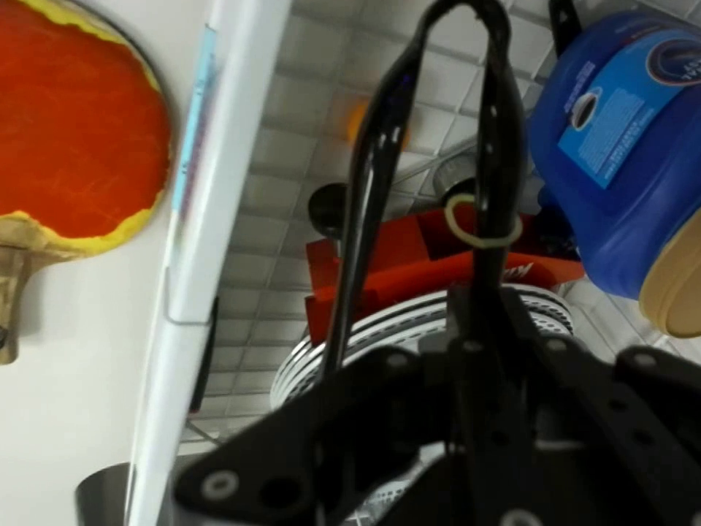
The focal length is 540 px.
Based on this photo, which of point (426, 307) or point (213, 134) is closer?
point (213, 134)

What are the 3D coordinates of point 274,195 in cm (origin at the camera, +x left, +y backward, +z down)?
(5.0, -36.2, -4.5)

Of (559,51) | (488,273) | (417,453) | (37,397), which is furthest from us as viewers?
(37,397)

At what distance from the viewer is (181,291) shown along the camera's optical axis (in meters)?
0.228

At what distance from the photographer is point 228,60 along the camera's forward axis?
0.580 feet

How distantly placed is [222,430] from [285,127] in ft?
1.048

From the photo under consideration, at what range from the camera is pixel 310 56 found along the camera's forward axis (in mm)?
306

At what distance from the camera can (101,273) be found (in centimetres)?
38.7

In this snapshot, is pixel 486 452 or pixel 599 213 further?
pixel 599 213

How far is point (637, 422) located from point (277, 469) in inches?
2.44

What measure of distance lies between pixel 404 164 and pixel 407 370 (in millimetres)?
268

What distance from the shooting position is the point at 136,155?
1.076 ft

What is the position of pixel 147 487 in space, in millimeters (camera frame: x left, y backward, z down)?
(114, -310, 127)

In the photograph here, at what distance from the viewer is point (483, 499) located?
72 millimetres

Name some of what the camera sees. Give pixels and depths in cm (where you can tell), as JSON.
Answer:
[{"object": "wire dish rack", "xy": [262, 251]}, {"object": "paddle", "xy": [43, 109], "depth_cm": 29.7}, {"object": "plates", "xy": [302, 371]}]

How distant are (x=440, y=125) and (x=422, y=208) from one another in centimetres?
6.5

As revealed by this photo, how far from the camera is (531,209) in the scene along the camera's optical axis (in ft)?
1.242

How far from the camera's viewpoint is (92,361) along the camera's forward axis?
1.456 ft
